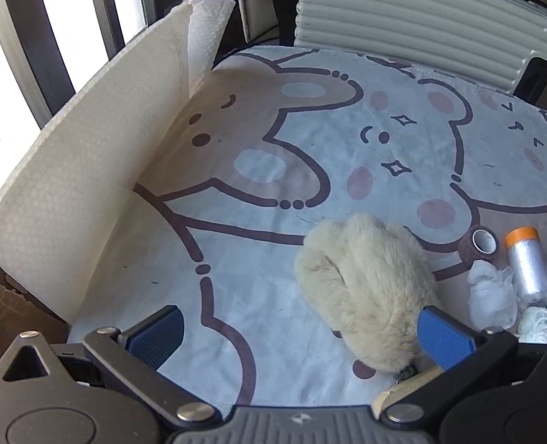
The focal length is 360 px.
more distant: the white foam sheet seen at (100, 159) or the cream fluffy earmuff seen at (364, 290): white foam sheet
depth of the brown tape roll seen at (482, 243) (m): 0.33
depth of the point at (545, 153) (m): 0.45
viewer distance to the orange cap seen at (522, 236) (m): 0.32
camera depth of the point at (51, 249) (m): 0.28
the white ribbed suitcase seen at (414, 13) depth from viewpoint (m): 0.47
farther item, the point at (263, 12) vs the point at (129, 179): point at (263, 12)
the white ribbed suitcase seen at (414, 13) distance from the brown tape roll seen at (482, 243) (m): 0.39
